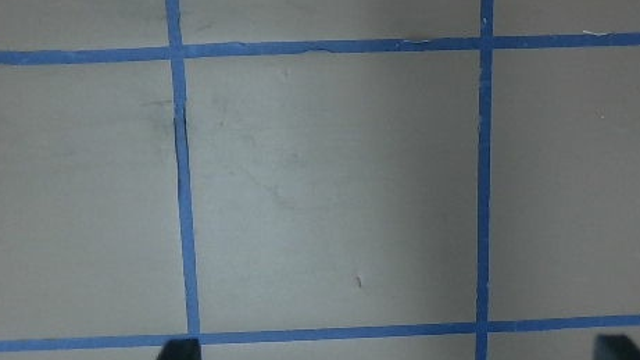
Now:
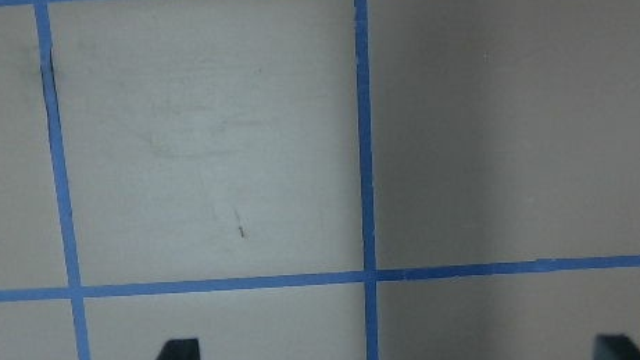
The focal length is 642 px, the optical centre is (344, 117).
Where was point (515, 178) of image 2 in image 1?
[626, 234]
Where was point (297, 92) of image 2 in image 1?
[420, 148]
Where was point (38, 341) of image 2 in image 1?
out of view
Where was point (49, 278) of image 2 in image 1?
[169, 325]
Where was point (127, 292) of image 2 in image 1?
[244, 340]
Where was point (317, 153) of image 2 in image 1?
[436, 207]
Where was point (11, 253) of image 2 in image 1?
[133, 300]
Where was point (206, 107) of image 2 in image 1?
[331, 161]
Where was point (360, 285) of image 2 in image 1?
[471, 336]
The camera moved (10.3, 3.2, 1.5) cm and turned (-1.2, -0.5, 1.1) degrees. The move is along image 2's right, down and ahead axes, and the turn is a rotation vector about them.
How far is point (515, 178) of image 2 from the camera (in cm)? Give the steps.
Same point in image 1: (626, 234)
Lens distortion: small
Corrected for the turn = (626, 234) rotated by (1.2, 0.5, -1.1) degrees = (634, 215)
Shift in x = 634 − 515 = 119 px
Pixels from centre = 634 − 344 = 290 px
Depth = (focal length × move right − pixels from centre × move ahead) ÷ shift = (642 × 10.3 − 290 × 1.5) ÷ 119 = (6612.6 − 435) ÷ 119 = 6177.6 ÷ 119 = 51.9 cm
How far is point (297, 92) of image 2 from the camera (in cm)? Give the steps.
Same point in image 1: (420, 148)
Lens distortion: small
Corrected for the turn = (420, 148) rotated by (1.2, 0.5, -1.1) degrees = (426, 133)
Shift in x = 426 − 297 = 129 px
Pixels from centre = 426 − 344 = 82 px
Depth = (focal length × move right − pixels from centre × move ahead) ÷ shift = (642 × 10.3 − 82 × 1.5) ÷ 129 = (6612.6 − 123) ÷ 129 = 6489.6 ÷ 129 = 50.3 cm
